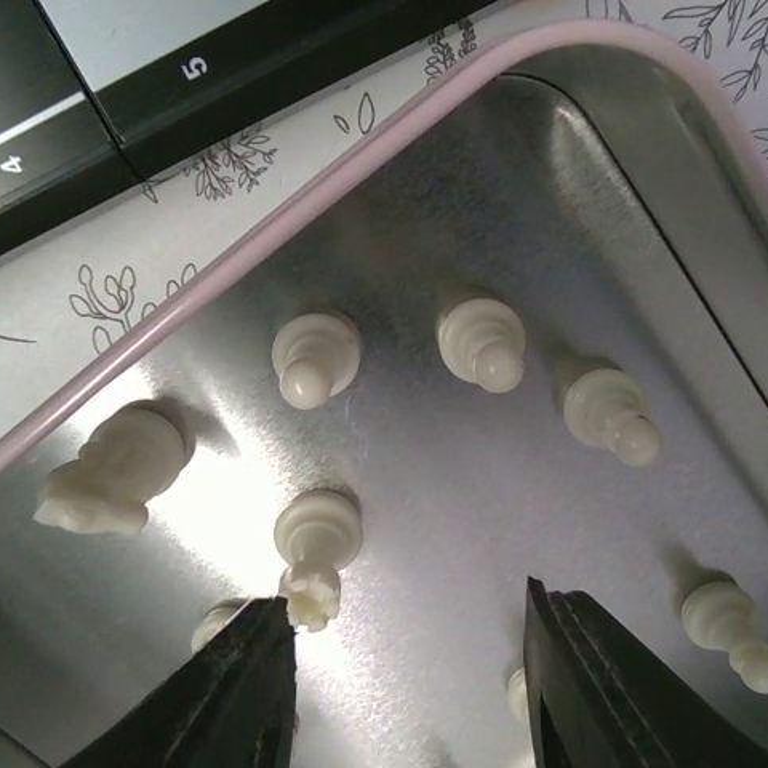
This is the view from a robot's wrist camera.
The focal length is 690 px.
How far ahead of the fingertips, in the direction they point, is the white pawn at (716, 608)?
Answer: 4.2cm.
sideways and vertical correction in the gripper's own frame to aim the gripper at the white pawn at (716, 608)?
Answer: 6.2cm to the right, 3.4cm down.
